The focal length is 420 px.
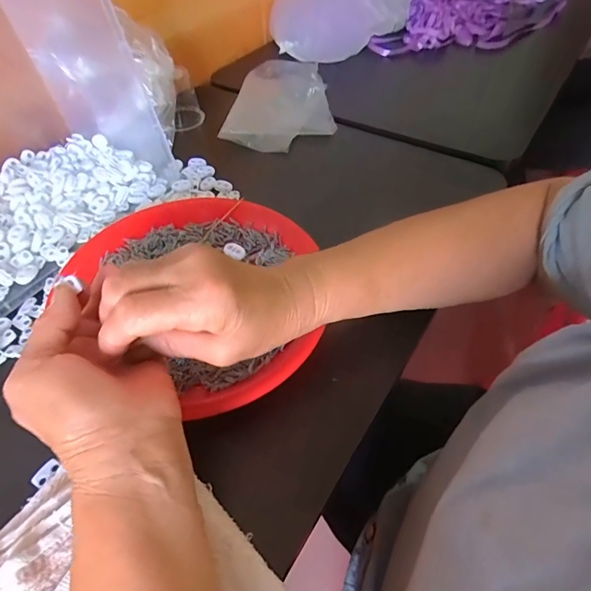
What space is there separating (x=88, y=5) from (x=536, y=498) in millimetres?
504

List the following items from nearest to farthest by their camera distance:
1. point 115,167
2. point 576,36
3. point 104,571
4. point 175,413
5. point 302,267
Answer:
point 104,571 < point 175,413 < point 302,267 < point 115,167 < point 576,36

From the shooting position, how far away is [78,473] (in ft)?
0.656

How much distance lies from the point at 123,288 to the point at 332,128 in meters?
0.420

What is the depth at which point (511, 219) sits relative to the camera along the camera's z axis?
32.6 centimetres

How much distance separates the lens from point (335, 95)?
2.871 ft

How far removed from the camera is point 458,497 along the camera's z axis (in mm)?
245

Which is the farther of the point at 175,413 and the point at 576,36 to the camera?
the point at 576,36

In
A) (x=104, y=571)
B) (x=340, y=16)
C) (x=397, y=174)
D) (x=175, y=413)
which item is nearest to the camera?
(x=104, y=571)

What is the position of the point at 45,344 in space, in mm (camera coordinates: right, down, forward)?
(-138, 27, 232)

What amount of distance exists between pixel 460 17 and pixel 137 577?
0.989 metres

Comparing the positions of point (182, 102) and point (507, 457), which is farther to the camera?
point (182, 102)

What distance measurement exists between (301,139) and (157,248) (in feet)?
0.875

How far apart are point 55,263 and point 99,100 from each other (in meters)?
0.198

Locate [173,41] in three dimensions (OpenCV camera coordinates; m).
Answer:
(-0.208, -0.430, 0.713)

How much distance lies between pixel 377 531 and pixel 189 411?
0.233 m

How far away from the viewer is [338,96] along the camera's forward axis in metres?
0.874

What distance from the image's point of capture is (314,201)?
602mm

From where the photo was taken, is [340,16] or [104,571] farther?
[340,16]

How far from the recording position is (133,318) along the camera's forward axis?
0.222 m

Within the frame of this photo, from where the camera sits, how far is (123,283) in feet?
0.773

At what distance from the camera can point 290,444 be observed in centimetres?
32.5

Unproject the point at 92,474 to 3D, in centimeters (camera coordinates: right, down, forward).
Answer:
(-9.6, 8.4, 19.8)
